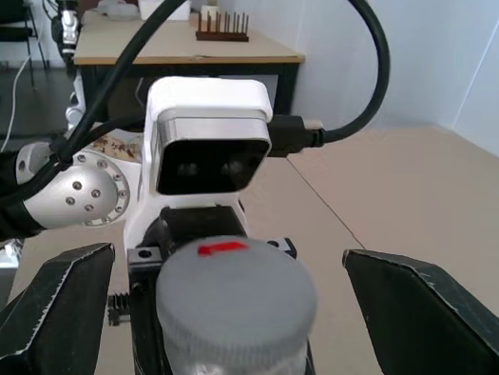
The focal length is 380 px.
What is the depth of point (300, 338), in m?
0.093
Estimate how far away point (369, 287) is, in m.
0.092
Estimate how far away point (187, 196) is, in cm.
16.2
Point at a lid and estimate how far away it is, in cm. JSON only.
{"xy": [236, 295], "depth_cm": 9.9}
